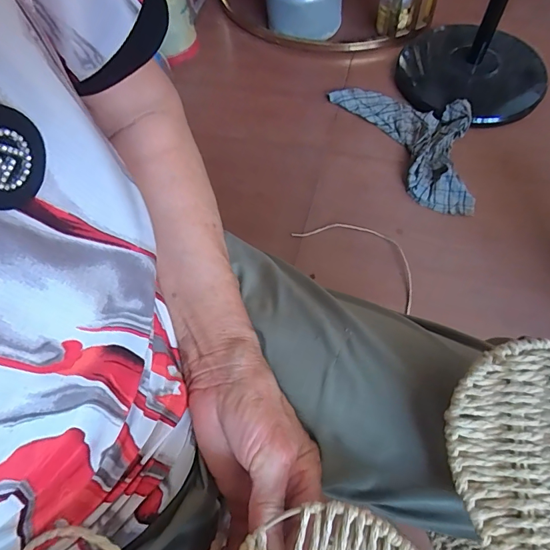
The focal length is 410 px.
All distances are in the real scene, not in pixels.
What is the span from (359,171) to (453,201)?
218 mm

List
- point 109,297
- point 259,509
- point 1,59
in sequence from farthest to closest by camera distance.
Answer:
point 259,509 > point 109,297 > point 1,59

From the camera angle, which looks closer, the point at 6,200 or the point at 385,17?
the point at 6,200

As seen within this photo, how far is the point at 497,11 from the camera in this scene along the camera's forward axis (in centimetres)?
103.7

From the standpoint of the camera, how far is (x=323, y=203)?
886mm

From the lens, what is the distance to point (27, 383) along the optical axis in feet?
0.591

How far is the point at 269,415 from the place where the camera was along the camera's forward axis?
256 millimetres

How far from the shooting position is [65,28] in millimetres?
190

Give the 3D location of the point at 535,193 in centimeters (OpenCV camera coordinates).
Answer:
(57.9, -18.0, 86.6)

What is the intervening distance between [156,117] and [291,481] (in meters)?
0.260

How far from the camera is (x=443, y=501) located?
0.268 metres

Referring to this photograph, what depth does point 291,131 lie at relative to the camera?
3.306ft

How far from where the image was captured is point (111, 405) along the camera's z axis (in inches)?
9.30

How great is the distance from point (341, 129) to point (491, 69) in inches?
16.23

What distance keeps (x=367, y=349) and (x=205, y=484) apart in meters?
0.144

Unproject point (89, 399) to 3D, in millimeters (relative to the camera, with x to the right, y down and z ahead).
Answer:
(-101, 68, 229)

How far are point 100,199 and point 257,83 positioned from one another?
3.343 ft

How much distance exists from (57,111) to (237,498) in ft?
0.854

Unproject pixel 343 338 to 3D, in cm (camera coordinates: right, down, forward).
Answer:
(4.9, 4.5, 28.9)

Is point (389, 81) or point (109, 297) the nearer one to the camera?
point (109, 297)

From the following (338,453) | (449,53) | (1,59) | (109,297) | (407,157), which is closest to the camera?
(1,59)

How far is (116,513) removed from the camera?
25.5 centimetres

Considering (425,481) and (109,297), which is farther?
(425,481)
